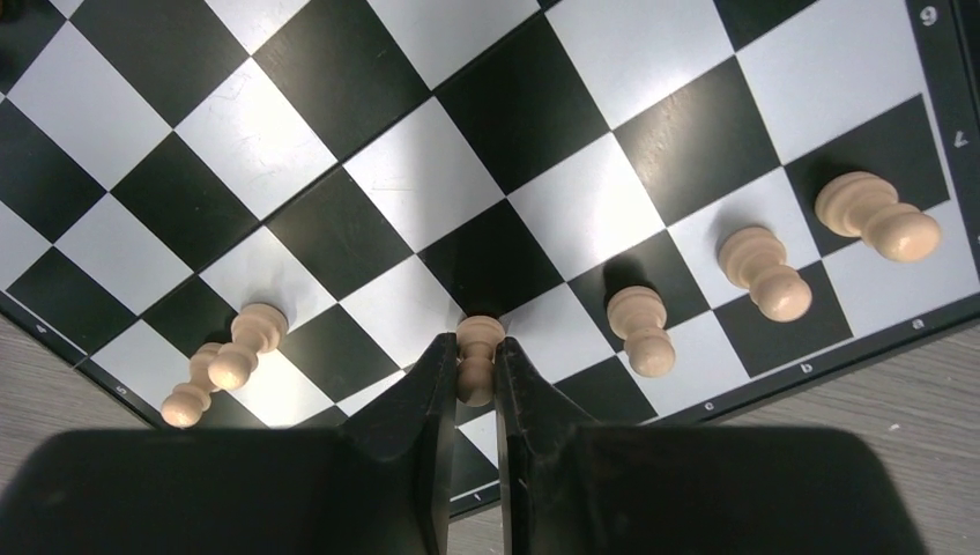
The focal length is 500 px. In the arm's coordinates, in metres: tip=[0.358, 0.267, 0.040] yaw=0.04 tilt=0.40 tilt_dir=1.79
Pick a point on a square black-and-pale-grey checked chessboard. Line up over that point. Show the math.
Square black-and-pale-grey checked chessboard: pixel (390, 167)
Where the gripper would land: (473, 344)
Error right in the image ≈ -0.022 m
Error up in the image ≈ 0.051 m
Image right, in the arm's axes = (cos(yaw), sin(yaw)) = (cos(0.04), sin(0.04)) = (0.999, 0.040)
Image up, in the arm's axes = (-sin(yaw), cos(yaw)) = (-0.040, 0.999)
Move = error right × image right + error up × image up = -0.022 × (0.999, 0.040) + 0.051 × (-0.040, 0.999) = (-0.024, 0.050) m
Goal = tip + move = (0.358, 0.267) + (-0.024, 0.050) = (0.334, 0.317) m
Distance to move = √((-0.024)² + 0.050²) = 0.055 m
Lined up already (within 0.02 m)? 0.055 ≥ 0.02, so no
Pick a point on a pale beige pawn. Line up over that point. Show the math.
Pale beige pawn: pixel (862, 213)
Where the gripper would land: (473, 344)
Error right in the image ≈ 0.092 m
Error up in the image ≈ 0.046 m
Image right, in the arm's axes = (cos(yaw), sin(yaw)) = (cos(0.04), sin(0.04)) = (0.999, 0.040)
Image up, in the arm's axes = (-sin(yaw), cos(yaw)) = (-0.040, 0.999)
Move = error right × image right + error up × image up = 0.092 × (0.999, 0.040) + 0.046 × (-0.040, 0.999) = (0.090, 0.050) m
Goal = tip + move = (0.358, 0.267) + (0.090, 0.050) = (0.448, 0.317) m
Distance to move = √(0.090² + 0.050²) = 0.103 m
Lined up already (within 0.02 m)? 0.103 ≥ 0.02, so no
